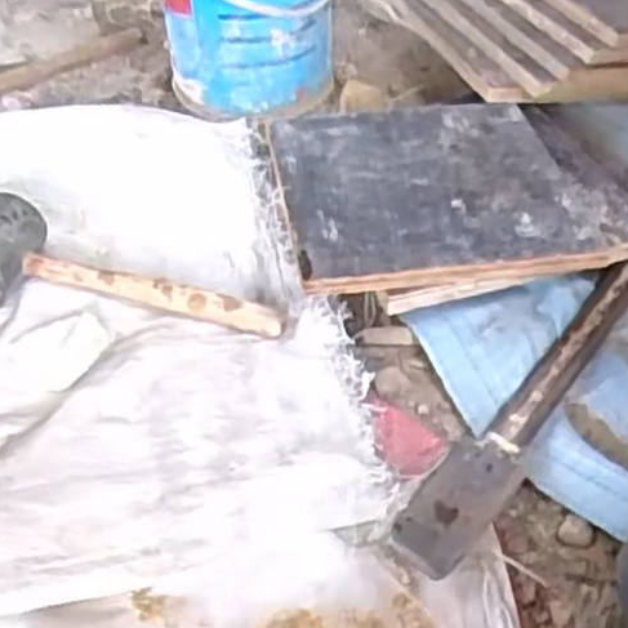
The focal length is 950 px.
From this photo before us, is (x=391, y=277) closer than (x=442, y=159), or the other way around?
(x=391, y=277)

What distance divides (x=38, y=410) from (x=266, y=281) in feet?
0.720

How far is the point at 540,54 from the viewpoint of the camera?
0.922m

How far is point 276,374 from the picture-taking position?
2.484 feet

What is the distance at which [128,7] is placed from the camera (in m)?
1.087

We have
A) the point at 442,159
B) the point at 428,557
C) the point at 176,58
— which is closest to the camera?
the point at 428,557

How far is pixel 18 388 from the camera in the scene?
2.475 feet

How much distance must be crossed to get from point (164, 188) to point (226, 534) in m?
0.349

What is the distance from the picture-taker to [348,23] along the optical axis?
1095 millimetres

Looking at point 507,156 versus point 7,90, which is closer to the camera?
point 507,156

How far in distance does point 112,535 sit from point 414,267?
0.291 metres

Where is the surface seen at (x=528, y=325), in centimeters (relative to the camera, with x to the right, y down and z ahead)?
(17.7, 1.0, 78.0)

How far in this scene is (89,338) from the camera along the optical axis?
29.87 inches

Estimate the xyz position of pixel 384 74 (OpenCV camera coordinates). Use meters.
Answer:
(0.077, -0.262, 1.021)

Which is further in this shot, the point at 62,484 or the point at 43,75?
the point at 43,75

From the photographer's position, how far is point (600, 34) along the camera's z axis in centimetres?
92.3

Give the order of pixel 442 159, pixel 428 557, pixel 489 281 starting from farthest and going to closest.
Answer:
pixel 442 159, pixel 489 281, pixel 428 557

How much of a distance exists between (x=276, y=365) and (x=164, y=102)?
357 millimetres

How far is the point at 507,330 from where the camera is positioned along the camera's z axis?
78.1 cm

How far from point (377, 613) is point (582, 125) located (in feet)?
1.732

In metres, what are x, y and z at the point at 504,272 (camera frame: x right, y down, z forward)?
(0.150, -0.032, 0.737)

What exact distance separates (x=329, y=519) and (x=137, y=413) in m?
0.171

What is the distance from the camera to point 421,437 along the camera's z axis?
0.726 meters
